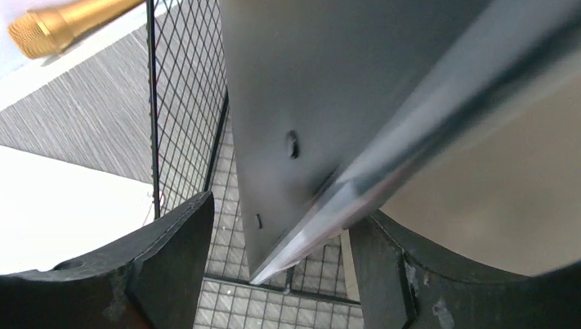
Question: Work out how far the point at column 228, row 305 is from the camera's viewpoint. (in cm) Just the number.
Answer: 30.4

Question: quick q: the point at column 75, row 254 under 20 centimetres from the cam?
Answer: Nope

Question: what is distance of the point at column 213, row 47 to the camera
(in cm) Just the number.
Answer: 38.8

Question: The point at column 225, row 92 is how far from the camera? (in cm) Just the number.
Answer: 37.1

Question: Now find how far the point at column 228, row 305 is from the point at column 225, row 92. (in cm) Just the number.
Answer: 20.9

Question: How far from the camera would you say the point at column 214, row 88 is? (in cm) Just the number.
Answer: 37.2

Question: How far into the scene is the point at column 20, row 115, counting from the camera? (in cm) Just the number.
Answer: 35.5

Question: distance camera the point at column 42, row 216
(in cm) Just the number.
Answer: 32.0

